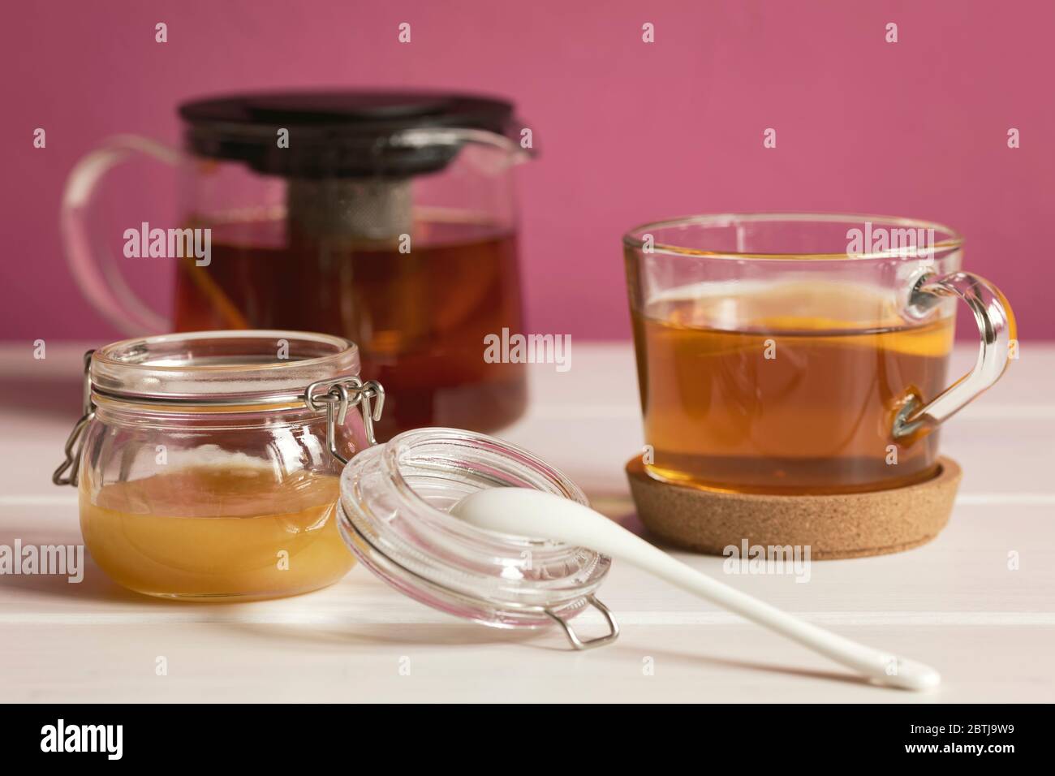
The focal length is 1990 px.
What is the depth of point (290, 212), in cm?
71.0
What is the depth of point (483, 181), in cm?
74.9
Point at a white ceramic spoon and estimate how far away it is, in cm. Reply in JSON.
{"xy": [682, 576], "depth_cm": 52.5}
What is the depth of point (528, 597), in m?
0.519
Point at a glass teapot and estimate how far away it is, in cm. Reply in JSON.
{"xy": [338, 238], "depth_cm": 70.0}
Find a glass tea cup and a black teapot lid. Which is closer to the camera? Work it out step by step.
Glass tea cup: at (804, 350), depth ≈ 57.6 cm
Black teapot lid: at (338, 129), depth ≈ 69.7 cm
Compare the depths: 57.6 < 69.7
Closer to the camera: glass tea cup
